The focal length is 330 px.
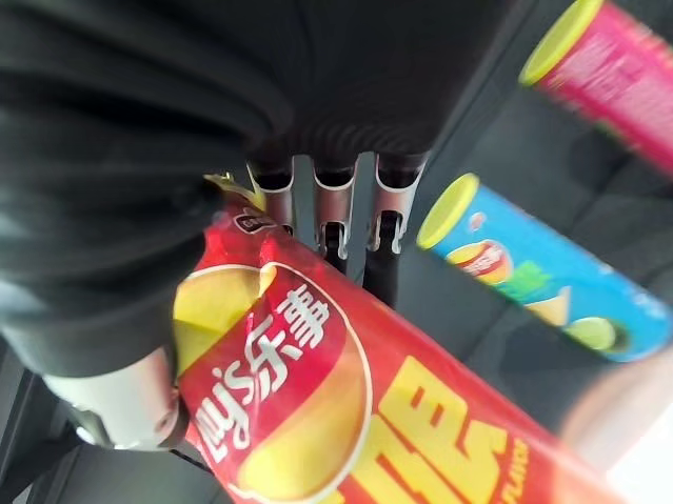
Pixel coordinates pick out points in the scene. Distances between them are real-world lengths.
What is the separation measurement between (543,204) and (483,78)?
0.17 meters

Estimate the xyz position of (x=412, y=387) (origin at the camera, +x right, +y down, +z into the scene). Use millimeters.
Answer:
(18, 32, 79)

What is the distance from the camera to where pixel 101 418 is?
0.07 m

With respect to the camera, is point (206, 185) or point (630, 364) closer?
point (206, 185)

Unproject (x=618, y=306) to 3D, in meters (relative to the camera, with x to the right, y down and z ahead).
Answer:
(0.212, 0.042, 0.258)

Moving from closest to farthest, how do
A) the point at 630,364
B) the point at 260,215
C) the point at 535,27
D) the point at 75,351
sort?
the point at 75,351, the point at 260,215, the point at 630,364, the point at 535,27

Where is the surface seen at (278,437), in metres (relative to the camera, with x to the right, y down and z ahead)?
(-0.013, 0.041, 0.071)

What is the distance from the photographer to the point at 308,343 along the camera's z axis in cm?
7.9

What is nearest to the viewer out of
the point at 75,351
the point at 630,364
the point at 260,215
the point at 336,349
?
the point at 75,351

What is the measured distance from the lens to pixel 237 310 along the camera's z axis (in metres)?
0.09

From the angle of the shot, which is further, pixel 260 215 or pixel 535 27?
pixel 535 27

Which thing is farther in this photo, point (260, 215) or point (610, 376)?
point (610, 376)

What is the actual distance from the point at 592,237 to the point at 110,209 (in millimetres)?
524

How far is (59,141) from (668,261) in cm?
46.7

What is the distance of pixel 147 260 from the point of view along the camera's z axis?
0.193ft

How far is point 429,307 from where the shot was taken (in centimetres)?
49.3

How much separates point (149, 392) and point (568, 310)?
11.55 inches

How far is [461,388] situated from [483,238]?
7.37 inches

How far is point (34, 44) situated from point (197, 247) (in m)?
0.04

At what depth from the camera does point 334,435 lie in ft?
0.23

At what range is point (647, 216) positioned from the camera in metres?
0.40

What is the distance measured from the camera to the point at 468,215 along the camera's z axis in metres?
0.24

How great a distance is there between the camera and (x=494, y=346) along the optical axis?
487mm
